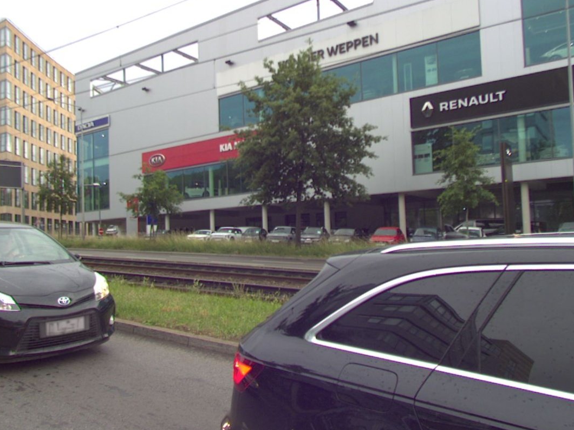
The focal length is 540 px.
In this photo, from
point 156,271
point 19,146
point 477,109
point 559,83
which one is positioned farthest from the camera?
point 19,146

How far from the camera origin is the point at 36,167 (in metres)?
77.4

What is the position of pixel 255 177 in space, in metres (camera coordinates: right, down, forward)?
(-1.64, -1.87, 27.95)

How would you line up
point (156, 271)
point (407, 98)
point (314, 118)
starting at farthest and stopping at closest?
point (407, 98)
point (314, 118)
point (156, 271)

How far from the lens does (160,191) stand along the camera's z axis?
38.0 metres

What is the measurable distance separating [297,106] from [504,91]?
14.5 m

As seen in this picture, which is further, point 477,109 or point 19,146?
point 19,146

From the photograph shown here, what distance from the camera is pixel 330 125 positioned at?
30492mm

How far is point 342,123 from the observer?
96.0ft

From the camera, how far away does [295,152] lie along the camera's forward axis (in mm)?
27501

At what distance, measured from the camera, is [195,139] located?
4895 centimetres

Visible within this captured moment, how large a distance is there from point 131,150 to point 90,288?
167 feet

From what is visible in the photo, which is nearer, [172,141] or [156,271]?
[156,271]

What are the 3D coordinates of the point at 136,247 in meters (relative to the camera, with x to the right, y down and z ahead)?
(-10.64, 2.24, 37.56)

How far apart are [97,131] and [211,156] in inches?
699

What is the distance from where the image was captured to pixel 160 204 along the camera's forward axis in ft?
122

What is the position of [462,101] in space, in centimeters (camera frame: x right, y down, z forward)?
(1108, -699, 3494)

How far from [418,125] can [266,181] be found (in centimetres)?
1312

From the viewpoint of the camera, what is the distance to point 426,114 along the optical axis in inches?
1429

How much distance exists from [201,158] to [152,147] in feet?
23.8

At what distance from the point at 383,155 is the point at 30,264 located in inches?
1338

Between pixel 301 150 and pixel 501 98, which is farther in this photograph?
pixel 501 98

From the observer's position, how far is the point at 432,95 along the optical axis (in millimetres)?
36037
